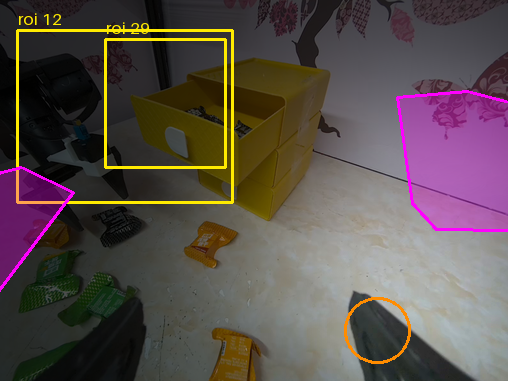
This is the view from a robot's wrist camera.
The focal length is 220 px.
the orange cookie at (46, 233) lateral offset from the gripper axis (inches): left: 13.3
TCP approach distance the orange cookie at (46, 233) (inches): 8.7
